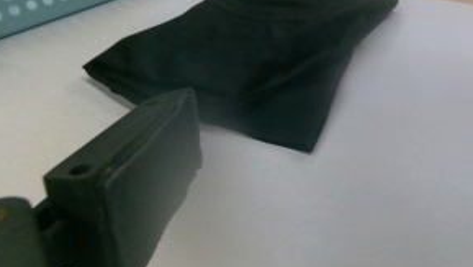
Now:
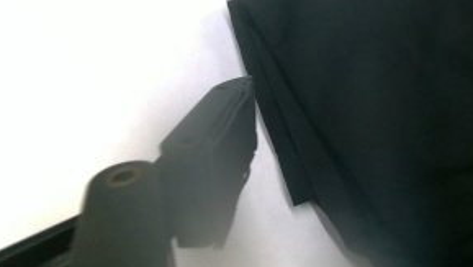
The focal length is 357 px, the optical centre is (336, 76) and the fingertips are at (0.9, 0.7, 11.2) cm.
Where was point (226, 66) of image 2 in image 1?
[95, 98]
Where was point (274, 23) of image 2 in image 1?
[118, 59]
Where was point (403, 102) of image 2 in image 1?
[206, 58]
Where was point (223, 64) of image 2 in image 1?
[92, 98]
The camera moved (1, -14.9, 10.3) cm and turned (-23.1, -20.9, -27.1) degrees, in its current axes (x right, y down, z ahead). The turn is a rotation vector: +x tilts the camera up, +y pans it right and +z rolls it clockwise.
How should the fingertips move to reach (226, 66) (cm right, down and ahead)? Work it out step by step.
Match in image 1: (95, 98)
Lens distortion: small
Without the rotation = (95, 98) rotated by (23.1, 20.9, 27.1) degrees = (283, -120)
Shift in y = -120 - 66 = -186 px
Pixels from centre = -120 - 76 = -196 px
Depth = (focal length * move down - pixels from centre * move ahead) / shift = (357 * (-14.9) - (-196) * 10.3) / (-186) = (-5319.3 - (-2018.8)) / (-186) = -3300.5 / (-186) = 17.7 cm
Right of the camera = (x - centre x) * depth / focal length = (226 - 336) * 17.7 / 357 = -5.5 cm
Down from the camera = (y - centre y) * depth / focal length = (66 - 76) * 17.7 / 357 = -0.5 cm
Offset = (right, down, depth) - fingertips = (-5.5, -0.5, 17.7) - (0.9, 0.7, 11.2) = (-6.4, -1.2, 6.5) cm
Between the fingers? no
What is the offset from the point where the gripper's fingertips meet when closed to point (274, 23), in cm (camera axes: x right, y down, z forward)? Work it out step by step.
Match in image 1: (118, 59)
Lens distortion: small
Without the rotation = (118, 59) rotated by (23.1, 20.9, 27.1) degrees = (313, -153)
Shift in y = -153 - 23 = -176 px
Pixels from centre = -153 - 76 = -229 px
Depth = (focal length * move down - pixels from centre * move ahead) / shift = (357 * (-14.9) - (-229) * 10.3) / (-176) = (-5319.3 - (-2358.7)) / (-176) = -2960.6 / (-176) = 16.8 cm
Right of the camera = (x - centre x) * depth / focal length = (274 - 336) * 16.8 / 357 = -2.9 cm
Down from the camera = (y - centre y) * depth / focal length = (23 - 76) * 16.8 / 357 = -2.5 cm
Offset = (right, down, depth) - fingertips = (-2.9, -2.5, 16.8) - (0.9, 0.7, 11.2) = (-3.8, -3.2, 5.6) cm
Between the fingers? no
